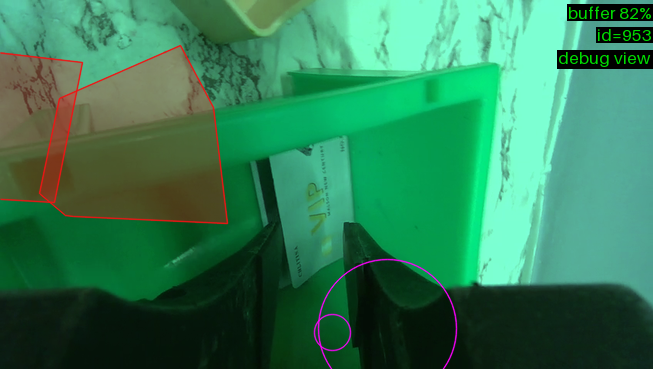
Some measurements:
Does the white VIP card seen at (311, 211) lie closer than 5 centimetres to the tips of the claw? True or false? true
